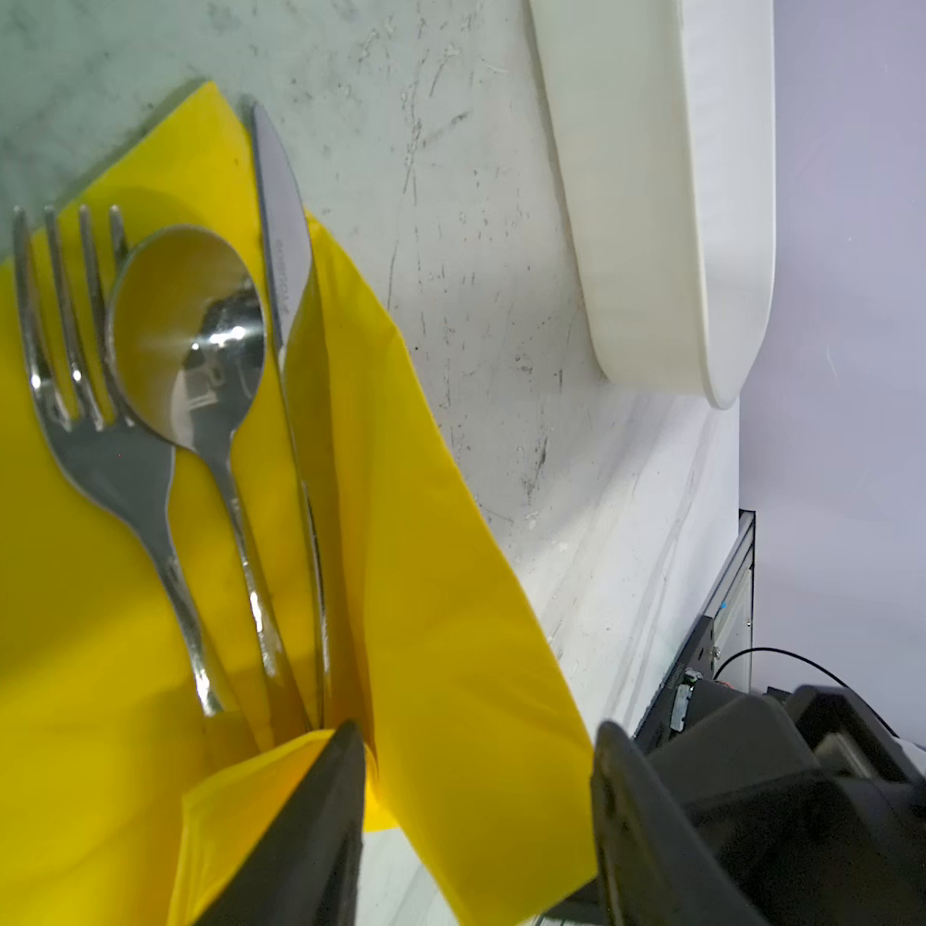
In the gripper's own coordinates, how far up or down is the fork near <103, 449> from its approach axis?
up 1.5 in

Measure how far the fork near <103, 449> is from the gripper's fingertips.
roughly 3.8 in

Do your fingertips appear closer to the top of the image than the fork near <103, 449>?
no

